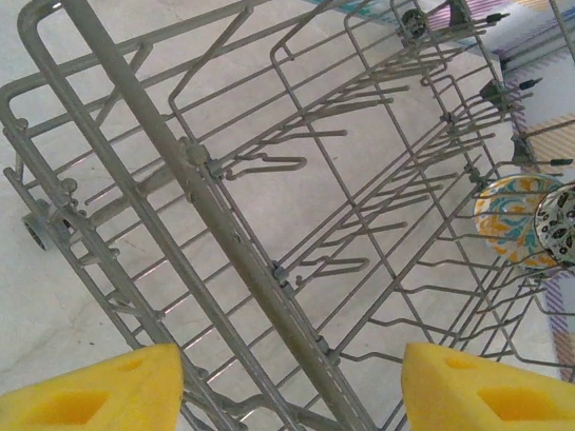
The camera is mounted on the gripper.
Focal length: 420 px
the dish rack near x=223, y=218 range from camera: 3 inches
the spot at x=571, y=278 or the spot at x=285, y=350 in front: the spot at x=285, y=350
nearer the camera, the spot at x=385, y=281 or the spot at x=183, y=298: the spot at x=183, y=298
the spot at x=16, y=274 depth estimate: 11 inches
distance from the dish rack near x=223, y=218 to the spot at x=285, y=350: 12 inches
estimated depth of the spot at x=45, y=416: 3 inches
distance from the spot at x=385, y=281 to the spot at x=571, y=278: 16 inches
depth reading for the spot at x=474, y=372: 3 inches
